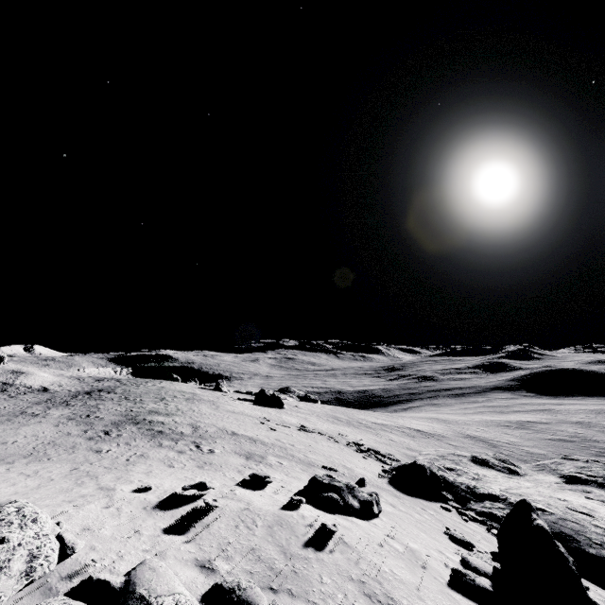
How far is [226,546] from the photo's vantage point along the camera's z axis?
770 centimetres

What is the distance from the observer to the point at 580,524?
1775 cm

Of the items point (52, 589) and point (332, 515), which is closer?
point (52, 589)

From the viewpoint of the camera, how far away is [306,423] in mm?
41500

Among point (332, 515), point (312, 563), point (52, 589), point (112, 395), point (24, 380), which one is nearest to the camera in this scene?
point (52, 589)

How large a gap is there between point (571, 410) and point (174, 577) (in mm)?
105569

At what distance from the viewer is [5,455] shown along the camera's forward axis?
16.2 m

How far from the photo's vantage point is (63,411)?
30.8 m

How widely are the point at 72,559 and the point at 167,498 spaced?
4.25m

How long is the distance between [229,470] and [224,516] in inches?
283

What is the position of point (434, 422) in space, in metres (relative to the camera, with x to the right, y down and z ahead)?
(27.86, 25.26, 63.91)

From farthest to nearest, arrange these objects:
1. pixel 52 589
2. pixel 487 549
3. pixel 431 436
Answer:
1. pixel 431 436
2. pixel 487 549
3. pixel 52 589

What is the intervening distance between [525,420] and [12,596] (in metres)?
88.8

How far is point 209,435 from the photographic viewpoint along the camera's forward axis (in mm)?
23594

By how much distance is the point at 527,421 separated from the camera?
225 ft

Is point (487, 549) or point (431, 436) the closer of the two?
point (487, 549)

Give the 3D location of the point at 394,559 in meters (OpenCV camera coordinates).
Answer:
(2.68, 7.45, 8.78)

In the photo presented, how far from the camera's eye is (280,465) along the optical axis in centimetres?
1808

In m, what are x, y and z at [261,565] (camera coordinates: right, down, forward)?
(-0.97, 6.23, 7.16)

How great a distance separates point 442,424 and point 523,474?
31.4 m

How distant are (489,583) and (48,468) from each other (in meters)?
17.8

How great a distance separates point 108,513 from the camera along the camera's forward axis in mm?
8125

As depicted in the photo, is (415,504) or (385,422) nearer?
(415,504)
